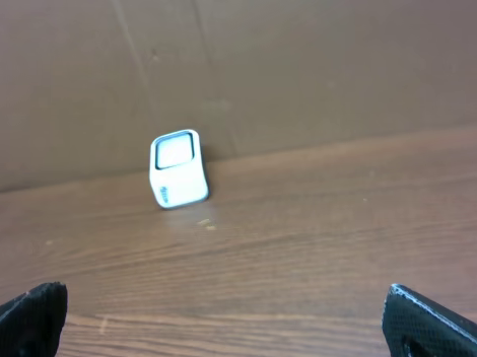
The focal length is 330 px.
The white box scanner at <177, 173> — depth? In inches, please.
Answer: 21.5 inches
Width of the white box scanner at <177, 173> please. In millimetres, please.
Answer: 92 millimetres
